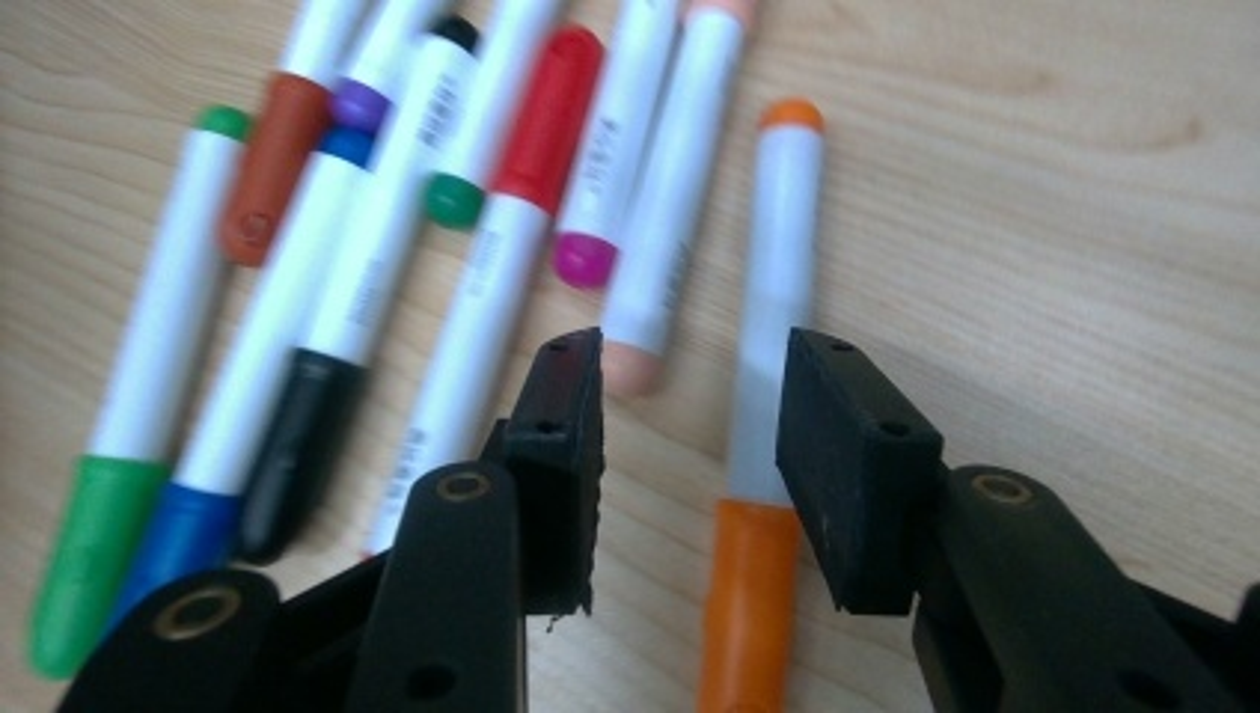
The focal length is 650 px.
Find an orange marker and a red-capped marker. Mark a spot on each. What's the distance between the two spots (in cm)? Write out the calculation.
Orange marker: at (295, 117), depth ≈ 15.6 cm
Red-capped marker: at (527, 185), depth ≈ 14.5 cm
Difference across the image ≈ 6.1 cm
Depth difference = 15.6 - 14.5 = 1.1 cm
Straight-line distance = √(difference across the image² + depth difference²) = √(6.1² + 1.1²) = 6.2 cm
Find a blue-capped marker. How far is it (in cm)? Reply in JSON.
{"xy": [185, 545], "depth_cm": 13.8}
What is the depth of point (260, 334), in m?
0.144
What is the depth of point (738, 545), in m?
0.124
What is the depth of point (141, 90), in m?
0.182
